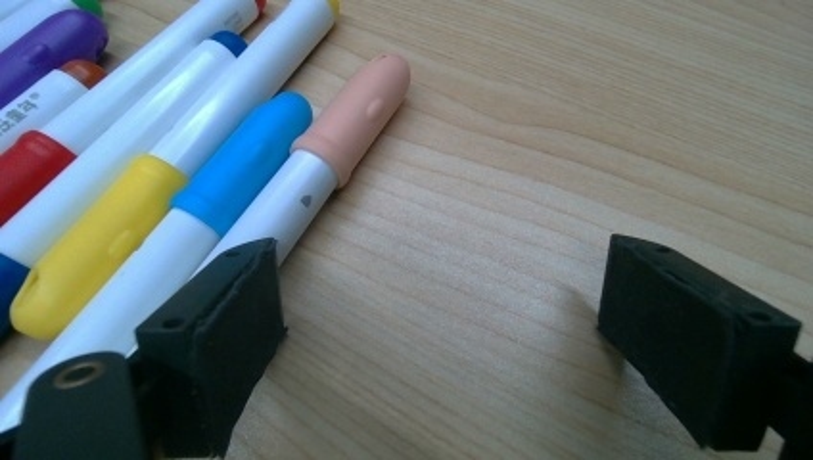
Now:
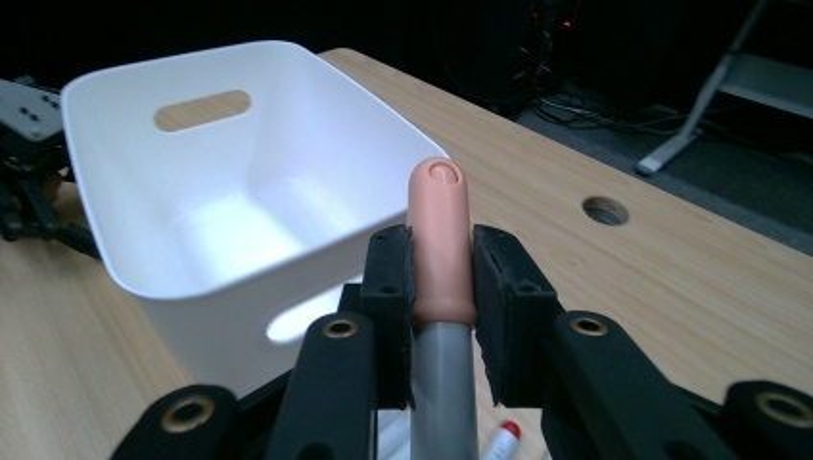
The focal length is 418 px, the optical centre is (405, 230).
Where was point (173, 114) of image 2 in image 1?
out of view
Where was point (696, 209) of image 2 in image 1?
out of view
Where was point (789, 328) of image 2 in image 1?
out of view
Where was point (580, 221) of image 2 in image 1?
out of view
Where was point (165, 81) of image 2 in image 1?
out of view
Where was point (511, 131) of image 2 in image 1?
out of view
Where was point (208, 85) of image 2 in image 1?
out of view
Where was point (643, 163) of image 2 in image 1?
out of view
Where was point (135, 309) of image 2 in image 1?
out of view
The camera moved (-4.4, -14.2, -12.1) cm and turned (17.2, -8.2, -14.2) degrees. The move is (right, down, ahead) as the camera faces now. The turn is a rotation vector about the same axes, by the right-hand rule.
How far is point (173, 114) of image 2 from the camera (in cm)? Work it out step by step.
Same point in image 1: out of view, so can't triangulate
Depth ≈ 55.0 cm
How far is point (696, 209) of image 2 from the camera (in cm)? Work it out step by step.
Same point in image 1: out of view, so can't triangulate
Depth ≈ 45.0 cm
